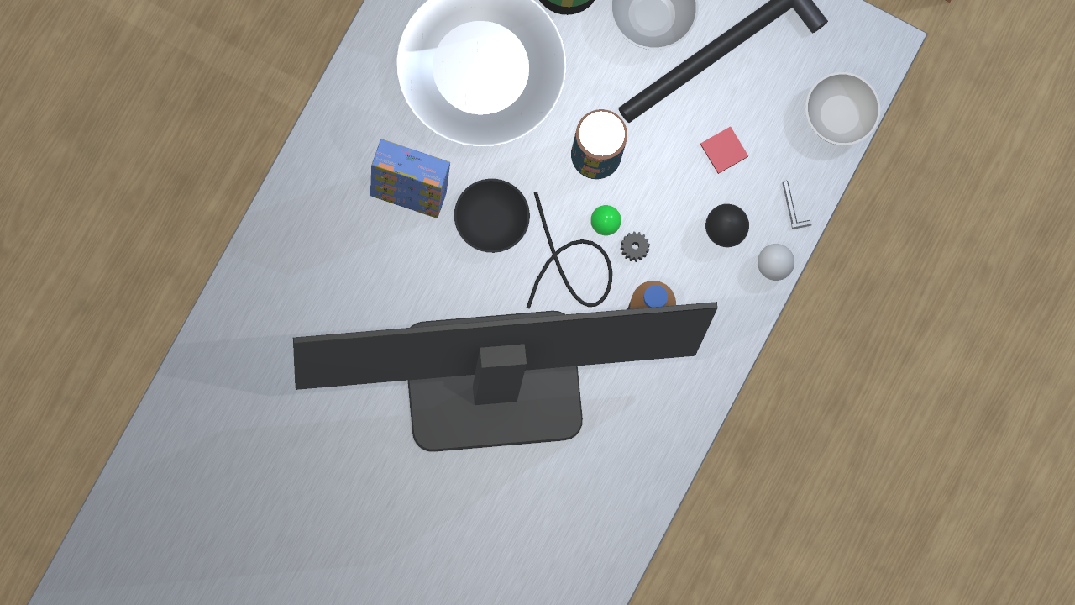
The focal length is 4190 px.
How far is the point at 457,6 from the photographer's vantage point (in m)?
5.486

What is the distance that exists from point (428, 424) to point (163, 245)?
2.971ft

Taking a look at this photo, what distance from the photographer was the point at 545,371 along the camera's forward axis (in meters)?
5.400

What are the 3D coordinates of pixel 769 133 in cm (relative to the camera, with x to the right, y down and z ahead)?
(30.4, -22.2, 548.6)

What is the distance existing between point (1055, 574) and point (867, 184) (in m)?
0.640

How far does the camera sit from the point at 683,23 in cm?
549.4

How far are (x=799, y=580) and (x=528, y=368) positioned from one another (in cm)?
93.8

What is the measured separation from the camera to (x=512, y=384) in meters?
5.260

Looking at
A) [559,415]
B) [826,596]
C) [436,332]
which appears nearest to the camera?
[436,332]

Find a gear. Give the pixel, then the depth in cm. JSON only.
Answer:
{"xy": [637, 241], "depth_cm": 543.4}

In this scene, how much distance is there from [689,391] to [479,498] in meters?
0.306

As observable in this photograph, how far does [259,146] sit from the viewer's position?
618.6cm

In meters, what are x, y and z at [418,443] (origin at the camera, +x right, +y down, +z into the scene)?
(-0.153, 0.181, 5.374)

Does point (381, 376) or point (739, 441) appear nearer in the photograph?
point (381, 376)

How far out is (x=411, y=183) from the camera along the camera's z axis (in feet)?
17.377

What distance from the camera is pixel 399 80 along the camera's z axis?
545.1cm

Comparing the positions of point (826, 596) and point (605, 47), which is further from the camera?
point (826, 596)

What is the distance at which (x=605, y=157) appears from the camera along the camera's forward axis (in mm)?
5346
